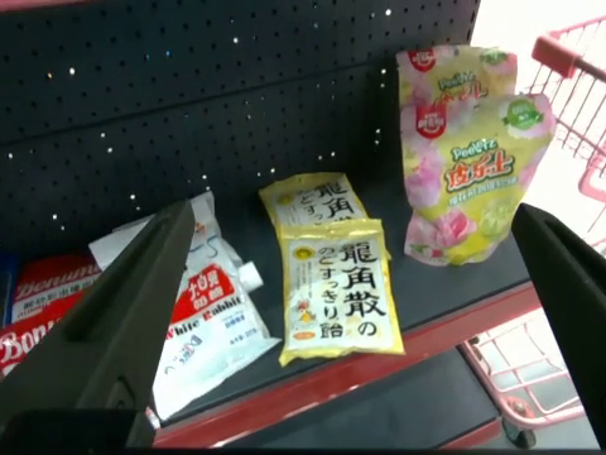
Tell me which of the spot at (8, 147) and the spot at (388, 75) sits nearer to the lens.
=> the spot at (8, 147)
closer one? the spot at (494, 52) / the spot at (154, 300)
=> the spot at (154, 300)
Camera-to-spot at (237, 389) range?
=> 42.3 cm
